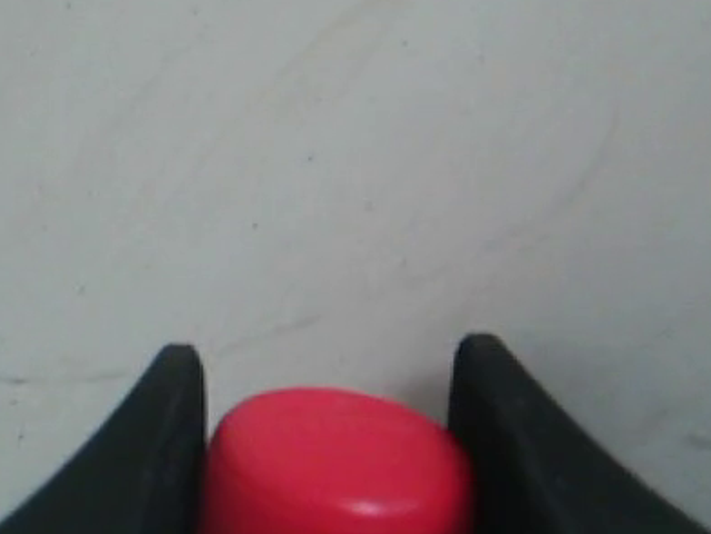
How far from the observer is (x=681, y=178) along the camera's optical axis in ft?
0.367

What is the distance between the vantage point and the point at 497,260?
0.422 ft

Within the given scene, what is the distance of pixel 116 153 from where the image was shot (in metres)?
0.177

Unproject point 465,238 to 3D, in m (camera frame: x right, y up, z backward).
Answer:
(0.016, 0.004, -0.131)

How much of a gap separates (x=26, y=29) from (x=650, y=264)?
0.142m

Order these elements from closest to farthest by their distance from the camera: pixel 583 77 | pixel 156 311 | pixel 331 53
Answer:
pixel 583 77, pixel 331 53, pixel 156 311

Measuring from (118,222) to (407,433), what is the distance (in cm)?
9.4

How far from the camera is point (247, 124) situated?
0.507 feet

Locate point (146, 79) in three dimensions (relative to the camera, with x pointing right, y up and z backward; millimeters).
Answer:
(-41, 36, -169)

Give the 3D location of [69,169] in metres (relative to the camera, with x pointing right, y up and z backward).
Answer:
(-0.060, 0.020, -0.186)

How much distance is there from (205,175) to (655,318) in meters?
0.083

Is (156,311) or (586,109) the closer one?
(586,109)

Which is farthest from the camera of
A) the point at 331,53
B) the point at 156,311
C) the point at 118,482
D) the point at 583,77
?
the point at 156,311

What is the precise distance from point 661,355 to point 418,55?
0.054 m

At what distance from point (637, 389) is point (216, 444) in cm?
5.5

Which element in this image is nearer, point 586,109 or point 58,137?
point 586,109

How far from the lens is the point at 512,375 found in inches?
4.25

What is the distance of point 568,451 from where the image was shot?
0.299 ft

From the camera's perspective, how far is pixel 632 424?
0.394 feet

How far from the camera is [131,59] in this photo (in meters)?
0.171

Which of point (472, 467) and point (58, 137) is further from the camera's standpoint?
point (58, 137)

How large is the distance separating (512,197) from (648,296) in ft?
0.074

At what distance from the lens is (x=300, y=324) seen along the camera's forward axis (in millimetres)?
152
